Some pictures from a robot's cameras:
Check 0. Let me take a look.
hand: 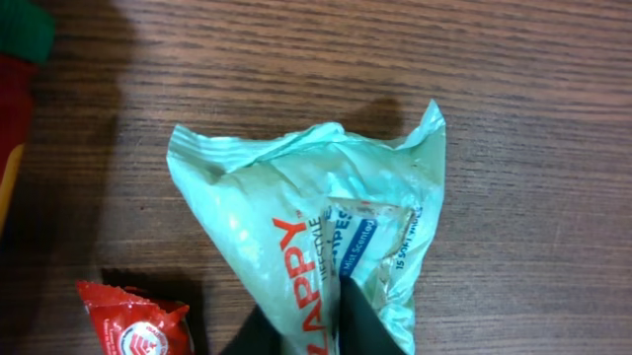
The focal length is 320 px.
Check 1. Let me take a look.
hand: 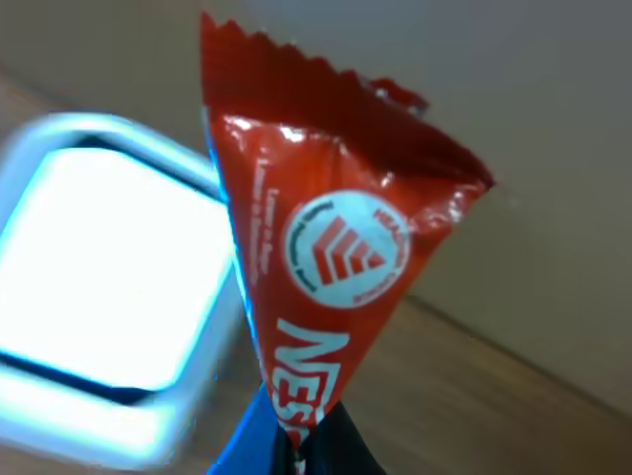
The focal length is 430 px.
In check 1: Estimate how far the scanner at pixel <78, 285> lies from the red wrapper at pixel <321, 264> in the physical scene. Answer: 4.5 inches.
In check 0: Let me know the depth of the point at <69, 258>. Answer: 4.0 inches.
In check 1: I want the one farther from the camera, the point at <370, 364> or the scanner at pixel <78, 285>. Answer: The point at <370, 364>.
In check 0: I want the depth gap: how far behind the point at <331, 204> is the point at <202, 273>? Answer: 1.1 inches.
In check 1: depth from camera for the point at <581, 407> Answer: 14.5 inches.
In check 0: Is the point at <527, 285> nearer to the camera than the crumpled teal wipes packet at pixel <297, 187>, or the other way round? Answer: The crumpled teal wipes packet at pixel <297, 187>.
